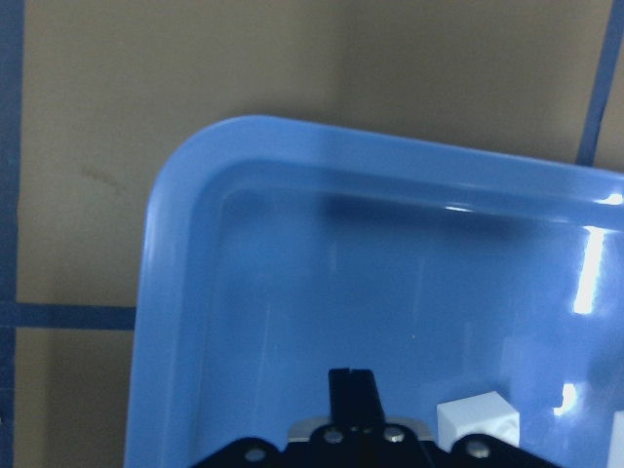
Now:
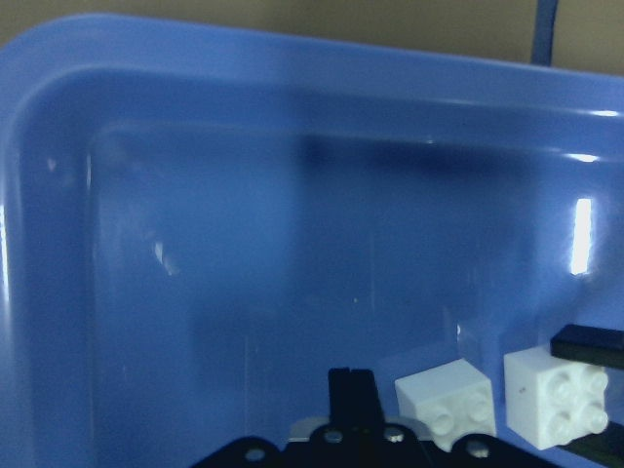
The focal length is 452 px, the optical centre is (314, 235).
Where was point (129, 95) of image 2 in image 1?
[262, 169]
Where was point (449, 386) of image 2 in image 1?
[484, 414]
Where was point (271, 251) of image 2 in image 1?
[348, 291]
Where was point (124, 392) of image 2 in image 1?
[222, 396]
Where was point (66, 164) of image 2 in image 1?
[207, 217]
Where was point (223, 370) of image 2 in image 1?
[300, 385]
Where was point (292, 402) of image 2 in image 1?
hidden
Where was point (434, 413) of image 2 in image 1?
hidden
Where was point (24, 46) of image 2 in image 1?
[203, 138]
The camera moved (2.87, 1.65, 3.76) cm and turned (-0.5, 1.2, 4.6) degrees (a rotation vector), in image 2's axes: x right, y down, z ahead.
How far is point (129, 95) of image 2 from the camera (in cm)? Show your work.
Same point in image 1: (262, 169)
Lens distortion: small
With the camera's turn undone = (262, 169) rotated by (0.5, -1.2, -4.6) degrees = (247, 170)
Shift in x = 247 − 129 = 118 px
Pixels from centre = 247 − 314 = -67 px
Depth = (focal length × move right − pixels from centre × move ahead) ÷ shift = (452 × 2.87 − (-67) × 3.76) ÷ 118 = (1297.24 − (-251.92)) ÷ 118 = 1549.16 ÷ 118 = 13.1 cm
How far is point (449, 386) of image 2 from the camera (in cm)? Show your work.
Same point in image 1: (484, 414)
Lens distortion: small
With the camera's turn undone = (484, 414) rotated by (0.5, -1.2, -4.6) degrees = (486, 394)
Shift in x = 486 − 449 = 37 px
Pixels from centre = 486 − 314 = 172 px
Depth = (focal length × move right − pixels from centre × move ahead) ÷ shift = (452 × 2.87 − 172 × 3.76) ÷ 37 = (1297.24 − 646.72) ÷ 37 = 650.52 ÷ 37 = 17.6 cm
